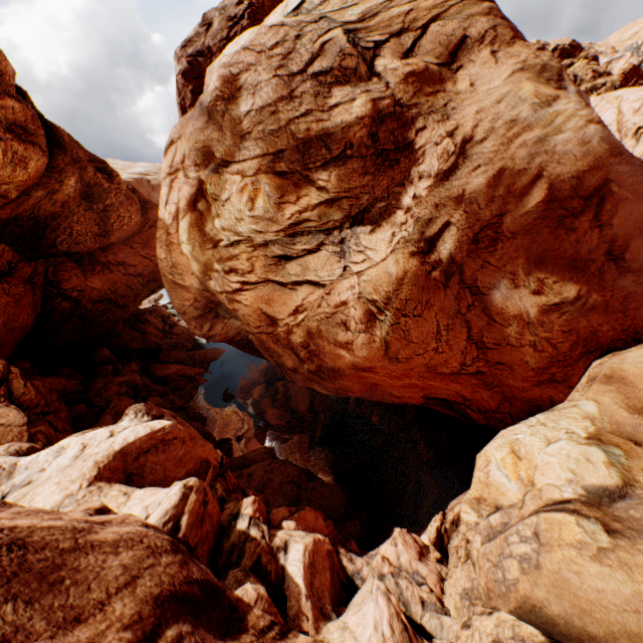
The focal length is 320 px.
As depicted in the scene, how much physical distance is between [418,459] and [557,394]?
57.0ft

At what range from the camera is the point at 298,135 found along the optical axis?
15.1 meters

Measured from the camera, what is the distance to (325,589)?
32.6 feet

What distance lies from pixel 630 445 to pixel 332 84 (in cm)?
1744

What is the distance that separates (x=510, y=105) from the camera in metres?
13.0

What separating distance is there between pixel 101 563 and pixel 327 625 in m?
7.69

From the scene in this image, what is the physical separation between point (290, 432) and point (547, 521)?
27.5 m

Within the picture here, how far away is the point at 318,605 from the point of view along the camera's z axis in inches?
365

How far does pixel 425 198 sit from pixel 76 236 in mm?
28816

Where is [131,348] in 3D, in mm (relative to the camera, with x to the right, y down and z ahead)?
(-24002, 3356, 40531)

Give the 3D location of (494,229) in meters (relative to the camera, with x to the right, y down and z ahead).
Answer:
(7.13, -3.78, 13.22)

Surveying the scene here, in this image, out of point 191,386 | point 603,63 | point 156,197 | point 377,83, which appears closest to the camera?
point 377,83

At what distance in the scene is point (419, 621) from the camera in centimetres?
1027

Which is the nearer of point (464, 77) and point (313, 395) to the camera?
point (464, 77)

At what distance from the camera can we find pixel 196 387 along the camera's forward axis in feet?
136

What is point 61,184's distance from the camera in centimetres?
2522

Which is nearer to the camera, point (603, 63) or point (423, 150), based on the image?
point (423, 150)

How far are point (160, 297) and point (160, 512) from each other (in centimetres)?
7189

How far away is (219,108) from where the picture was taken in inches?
661

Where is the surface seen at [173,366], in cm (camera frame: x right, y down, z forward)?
(-1953, 589, 4238)

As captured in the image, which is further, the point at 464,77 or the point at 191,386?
the point at 191,386

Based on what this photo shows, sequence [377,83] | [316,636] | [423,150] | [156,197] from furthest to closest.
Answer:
[156,197] > [377,83] > [423,150] > [316,636]

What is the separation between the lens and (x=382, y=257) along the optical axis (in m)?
14.1
